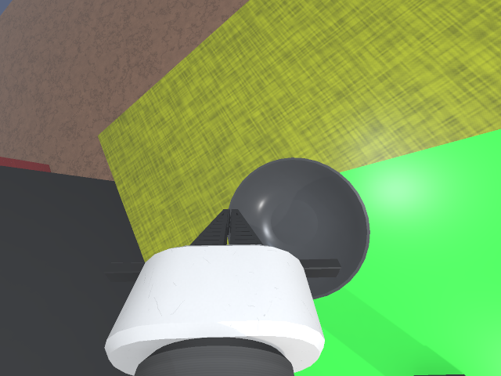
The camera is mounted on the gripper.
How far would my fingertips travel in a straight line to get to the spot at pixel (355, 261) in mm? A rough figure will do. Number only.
169
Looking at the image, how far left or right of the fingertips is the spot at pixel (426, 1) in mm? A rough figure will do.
right: 277
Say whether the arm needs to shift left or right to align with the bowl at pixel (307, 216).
right
